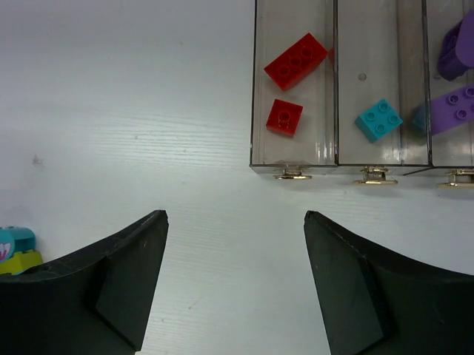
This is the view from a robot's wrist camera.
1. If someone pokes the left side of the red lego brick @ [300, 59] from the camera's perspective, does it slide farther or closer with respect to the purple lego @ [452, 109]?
Closer
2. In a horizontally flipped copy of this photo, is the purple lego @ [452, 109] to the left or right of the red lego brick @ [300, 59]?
Left
